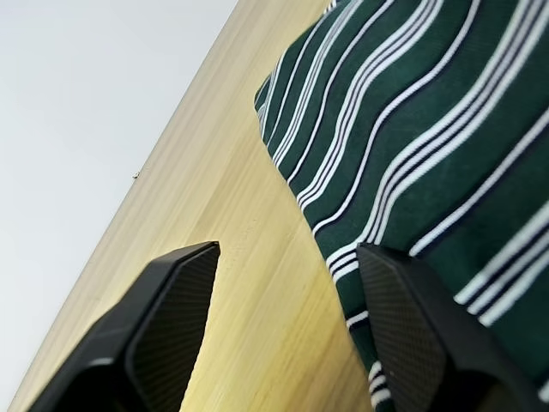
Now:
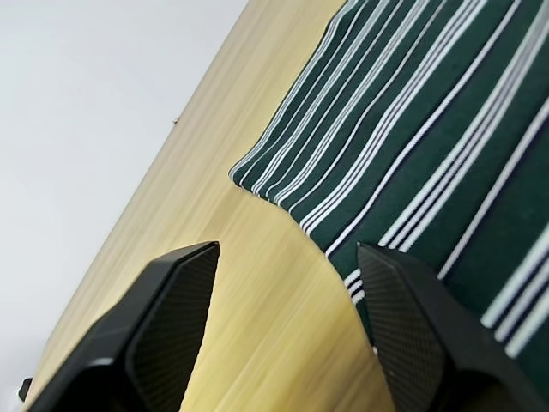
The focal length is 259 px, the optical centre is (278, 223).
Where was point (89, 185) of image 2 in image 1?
[43, 248]
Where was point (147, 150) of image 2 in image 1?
[105, 207]
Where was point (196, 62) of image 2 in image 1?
[152, 121]
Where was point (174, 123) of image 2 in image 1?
[134, 178]
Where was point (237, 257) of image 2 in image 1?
hidden
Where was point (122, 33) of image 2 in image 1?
[74, 101]
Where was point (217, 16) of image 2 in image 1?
[169, 80]
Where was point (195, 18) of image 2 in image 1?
[147, 82]
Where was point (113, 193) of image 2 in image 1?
[69, 253]
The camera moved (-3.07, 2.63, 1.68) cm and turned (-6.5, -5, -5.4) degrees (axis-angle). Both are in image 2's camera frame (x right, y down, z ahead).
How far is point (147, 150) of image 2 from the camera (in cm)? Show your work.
Same point in image 1: (105, 207)
Lens distortion: small
With the camera's turn undone = (105, 207) rotated by (6.5, 5, 5.4) degrees = (137, 164)
Disparity in y = 164 − 150 = 14 px
Pixels from centre = 164 − 223 = -59 px
Depth = (focal length × move down − pixels from centre × move ahead) / disparity = (259 × 2.63 − (-59) × 1.68) / 14 = (681.17 − (-99.12)) / 14 = 780.29 / 14 = 55.7 cm
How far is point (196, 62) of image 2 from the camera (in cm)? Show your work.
Same point in image 1: (152, 121)
Lens distortion: small
With the camera's turn undone = (152, 121) rotated by (6.5, 5, 5.4) degrees = (184, 79)
Disparity in y = 79 − 62 = 17 px
Pixels from centre = 79 − 223 = -144 px
Depth = (focal length × move down − pixels from centre × move ahead) / disparity = (259 × 2.63 − (-144) × 1.68) / 17 = (681.17 − (-241.92)) / 17 = 923.09 / 17 = 54.3 cm
